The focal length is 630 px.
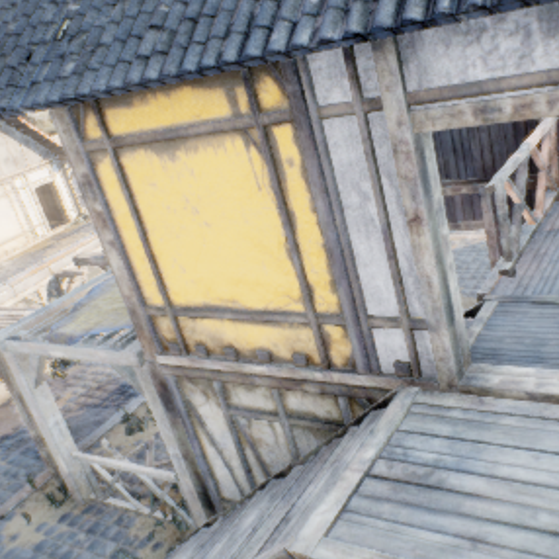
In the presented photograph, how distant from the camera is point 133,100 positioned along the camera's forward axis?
564 cm

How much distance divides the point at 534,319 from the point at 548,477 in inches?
90.5

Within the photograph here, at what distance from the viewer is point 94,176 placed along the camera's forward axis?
635 cm

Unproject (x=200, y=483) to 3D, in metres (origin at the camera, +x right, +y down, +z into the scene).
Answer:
(-0.90, 2.45, 7.78)

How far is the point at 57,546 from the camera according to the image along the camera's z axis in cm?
955

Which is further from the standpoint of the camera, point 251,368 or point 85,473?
point 85,473

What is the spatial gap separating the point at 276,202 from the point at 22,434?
9839mm

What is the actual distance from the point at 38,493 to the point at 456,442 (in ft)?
28.4

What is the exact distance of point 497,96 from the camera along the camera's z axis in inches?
150

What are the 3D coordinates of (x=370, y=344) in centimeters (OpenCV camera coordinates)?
(80, 55, 531)

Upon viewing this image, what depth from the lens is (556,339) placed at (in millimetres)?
5409

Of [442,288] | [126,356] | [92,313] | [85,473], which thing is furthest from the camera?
[85,473]

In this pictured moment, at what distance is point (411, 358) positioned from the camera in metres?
5.12

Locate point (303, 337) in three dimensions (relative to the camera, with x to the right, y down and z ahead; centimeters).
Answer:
(26, 52, 576)

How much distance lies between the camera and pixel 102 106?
5893 mm

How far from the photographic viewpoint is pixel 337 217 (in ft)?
16.1

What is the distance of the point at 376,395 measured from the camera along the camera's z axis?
215 inches

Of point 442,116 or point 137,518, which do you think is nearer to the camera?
point 442,116

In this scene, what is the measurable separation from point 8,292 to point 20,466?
12.4 metres

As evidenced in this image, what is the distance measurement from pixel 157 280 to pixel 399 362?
268cm

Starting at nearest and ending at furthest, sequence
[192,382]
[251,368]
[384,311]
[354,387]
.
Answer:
[384,311], [354,387], [251,368], [192,382]

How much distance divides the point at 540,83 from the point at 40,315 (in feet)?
26.2

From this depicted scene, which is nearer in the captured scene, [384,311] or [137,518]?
[384,311]
